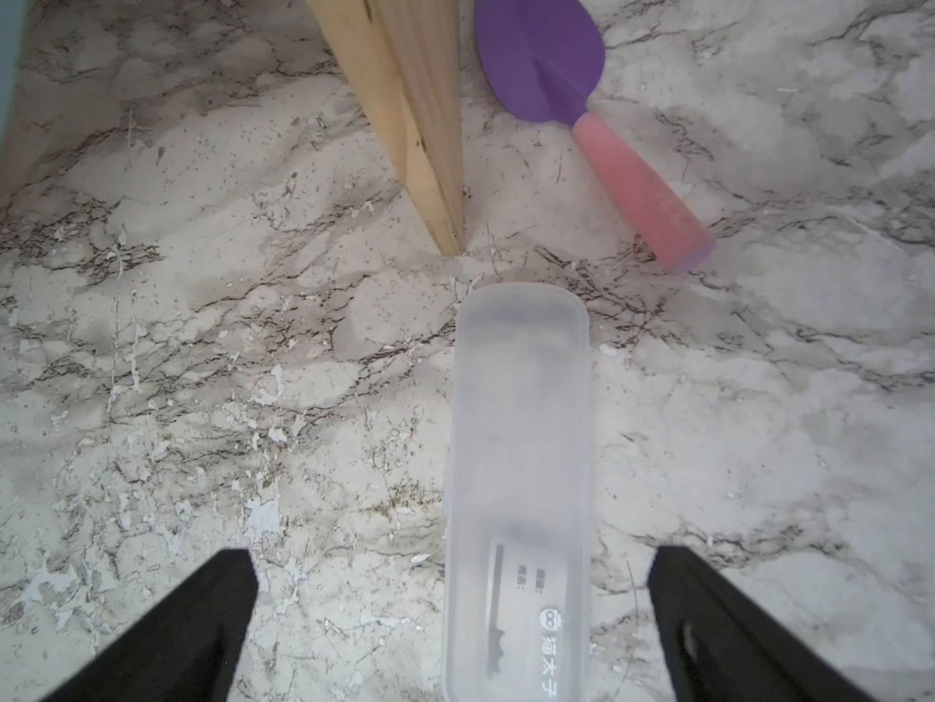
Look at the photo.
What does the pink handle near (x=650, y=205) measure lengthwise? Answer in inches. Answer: 4.1 inches
